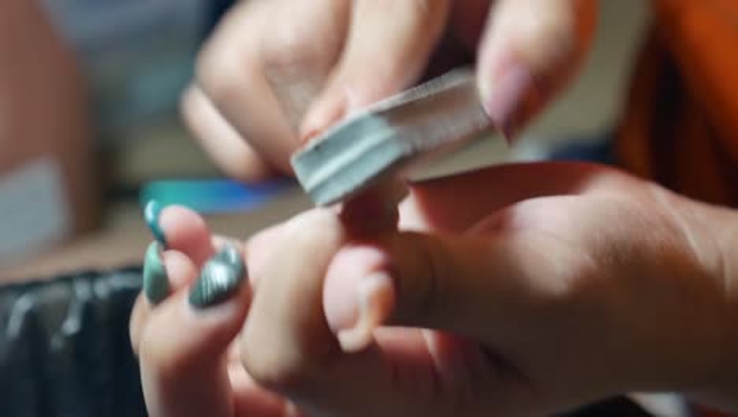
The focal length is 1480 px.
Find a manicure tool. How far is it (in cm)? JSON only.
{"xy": [391, 138], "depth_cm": 38.1}
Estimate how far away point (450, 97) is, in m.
0.406
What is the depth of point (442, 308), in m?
0.419
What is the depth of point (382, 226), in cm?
41.7
